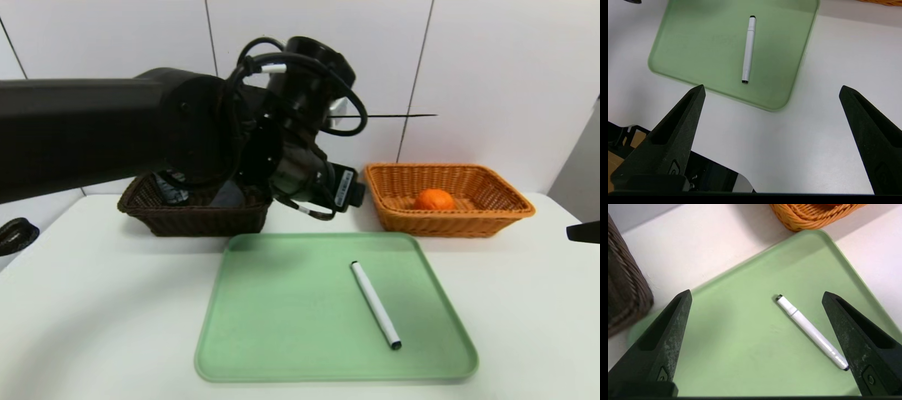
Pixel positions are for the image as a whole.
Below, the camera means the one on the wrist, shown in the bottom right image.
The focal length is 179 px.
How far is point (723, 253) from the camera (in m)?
0.32
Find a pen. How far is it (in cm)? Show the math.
Location: (809, 330)
Edge pixels: (777, 296), (848, 369)
Span in pixels = sqrt((848 - 777)**2 + (369 - 296)**2) = 102 px
Actual span ~ 15.4 cm
Depth = focal length * actual span / span in pixels = 179 * 15.4 / 102 = 27.0 cm
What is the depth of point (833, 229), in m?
0.33
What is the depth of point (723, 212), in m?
0.33
